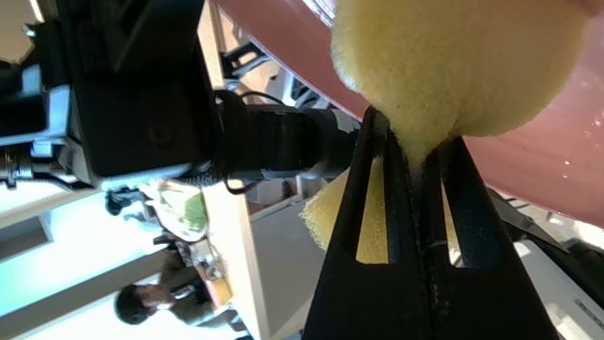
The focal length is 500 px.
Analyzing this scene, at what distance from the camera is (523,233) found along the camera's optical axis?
497 millimetres

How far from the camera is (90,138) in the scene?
21.7 cm

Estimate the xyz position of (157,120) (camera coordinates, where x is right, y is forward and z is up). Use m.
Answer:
(-0.063, 0.228, 0.023)

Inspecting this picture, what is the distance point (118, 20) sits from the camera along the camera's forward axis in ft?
0.644

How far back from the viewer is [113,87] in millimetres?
217

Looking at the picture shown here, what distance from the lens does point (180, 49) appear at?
0.206 meters

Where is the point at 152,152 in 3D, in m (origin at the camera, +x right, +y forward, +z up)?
(-0.065, 0.228, 0.008)

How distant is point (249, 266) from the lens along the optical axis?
151.9 centimetres

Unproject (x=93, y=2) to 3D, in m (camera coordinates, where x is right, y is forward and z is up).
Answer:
(-0.085, 0.209, 0.069)

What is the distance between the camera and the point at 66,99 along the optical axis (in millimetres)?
220

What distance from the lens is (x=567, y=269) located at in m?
0.472

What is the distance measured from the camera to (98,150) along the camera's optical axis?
218 mm
